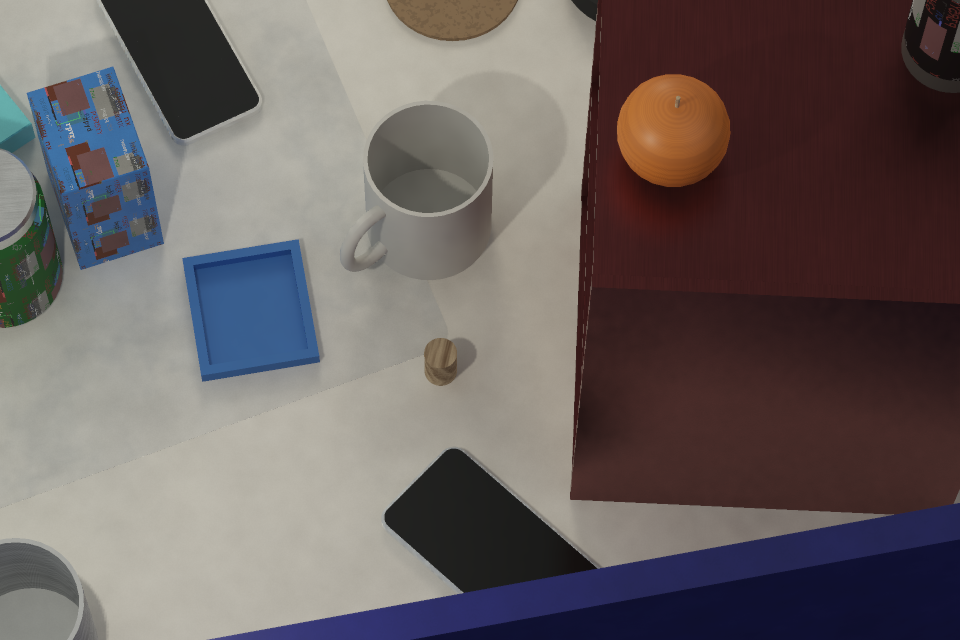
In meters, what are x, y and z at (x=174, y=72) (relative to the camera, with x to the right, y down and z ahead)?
(-0.218, -0.177, 2.210)

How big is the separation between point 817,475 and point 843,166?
29.3 centimetres

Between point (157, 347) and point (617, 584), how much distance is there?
59.7 cm

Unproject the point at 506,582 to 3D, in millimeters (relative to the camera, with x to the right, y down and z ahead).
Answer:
(18, 175, 2056)

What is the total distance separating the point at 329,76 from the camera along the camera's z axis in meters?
2.219

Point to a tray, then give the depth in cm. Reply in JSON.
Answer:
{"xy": [250, 310], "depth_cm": 214.1}

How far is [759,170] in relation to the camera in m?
1.805

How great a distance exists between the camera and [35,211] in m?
2.037

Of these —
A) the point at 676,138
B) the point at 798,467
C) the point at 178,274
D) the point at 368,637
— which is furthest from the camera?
the point at 178,274

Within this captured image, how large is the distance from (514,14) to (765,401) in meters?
0.450

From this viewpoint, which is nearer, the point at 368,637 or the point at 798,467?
the point at 368,637

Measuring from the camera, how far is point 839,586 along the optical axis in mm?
1673

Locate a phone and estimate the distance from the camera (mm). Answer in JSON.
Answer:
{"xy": [476, 528], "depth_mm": 2072}

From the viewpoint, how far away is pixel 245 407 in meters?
2.114

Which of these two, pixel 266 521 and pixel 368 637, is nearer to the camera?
pixel 368 637

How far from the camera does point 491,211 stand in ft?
7.022

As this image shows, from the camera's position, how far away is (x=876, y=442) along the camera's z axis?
1.970 m

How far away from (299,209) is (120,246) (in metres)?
0.129

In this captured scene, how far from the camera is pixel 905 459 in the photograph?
199.5cm
